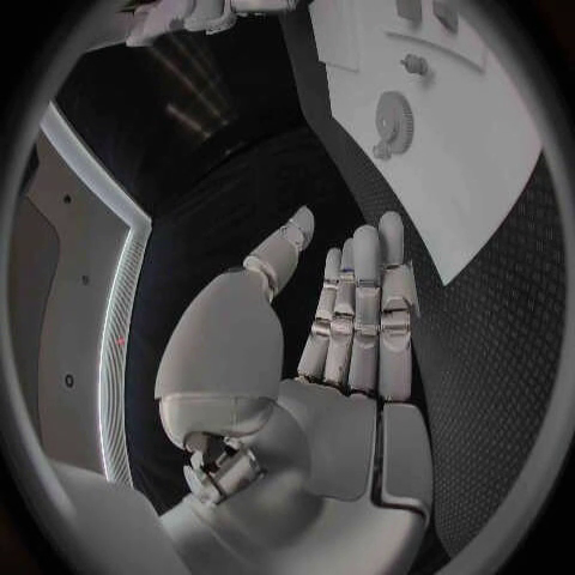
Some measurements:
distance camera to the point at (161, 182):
1.61 meters
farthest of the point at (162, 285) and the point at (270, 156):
the point at (270, 156)
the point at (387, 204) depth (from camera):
0.23 meters
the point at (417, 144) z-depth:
0.12 meters
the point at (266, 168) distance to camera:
1.40 meters
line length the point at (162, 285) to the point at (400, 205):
1.74 meters
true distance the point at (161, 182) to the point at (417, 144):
2.59 meters
